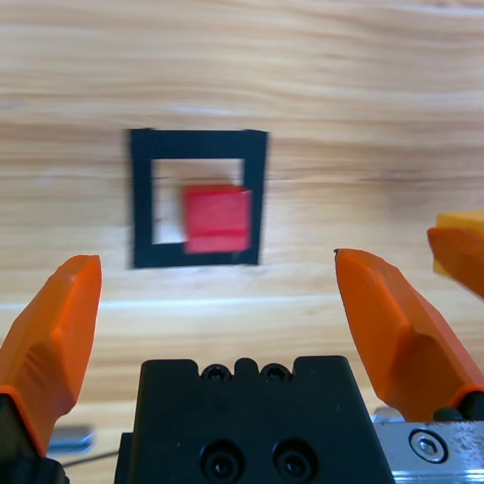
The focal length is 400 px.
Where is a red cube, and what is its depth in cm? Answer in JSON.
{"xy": [217, 209], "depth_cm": 27.8}
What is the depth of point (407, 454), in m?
0.07
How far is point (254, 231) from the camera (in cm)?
30.4
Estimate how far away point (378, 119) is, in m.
0.29
